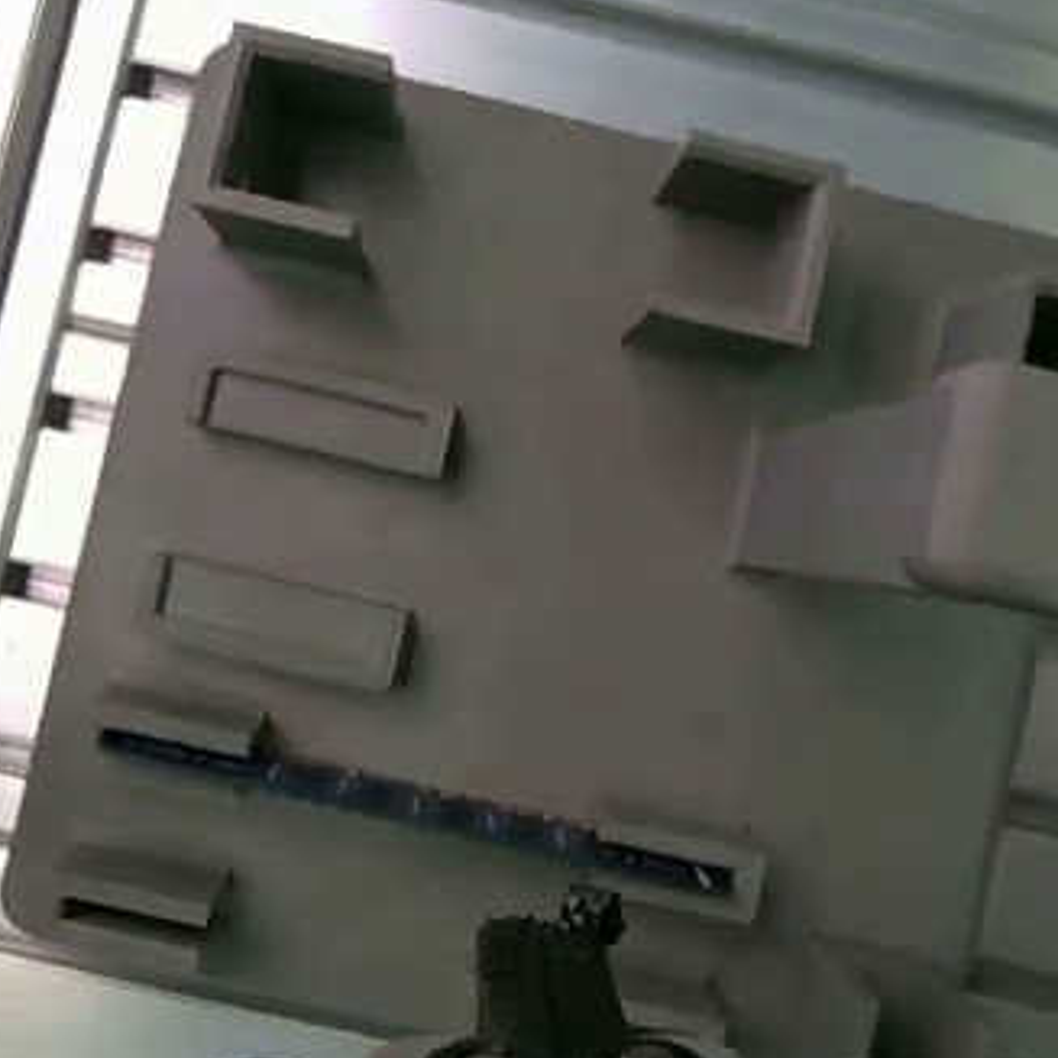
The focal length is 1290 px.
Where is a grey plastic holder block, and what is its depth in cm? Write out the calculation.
Pixel: (425, 661)
Endpoints: (103, 482), (1022, 699)
Size in the image = √((1022 - 103)² + (699 - 482)²) = 944 px
Actual size ≈ 21.6 cm
Depth = focal length × actual size / size in the image = 1290 × 21.6 / 944 = 29.5 cm
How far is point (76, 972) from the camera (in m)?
0.29
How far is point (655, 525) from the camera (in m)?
0.29
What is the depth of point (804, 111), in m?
0.30
